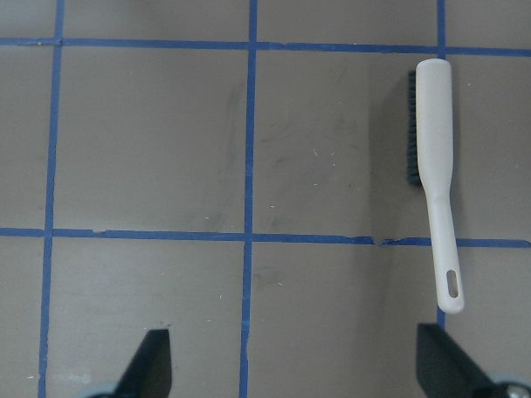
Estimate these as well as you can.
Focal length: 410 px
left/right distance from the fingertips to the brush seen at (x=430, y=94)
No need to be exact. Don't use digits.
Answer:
seventeen centimetres right
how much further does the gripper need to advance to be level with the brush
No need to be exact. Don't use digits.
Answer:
thirty centimetres
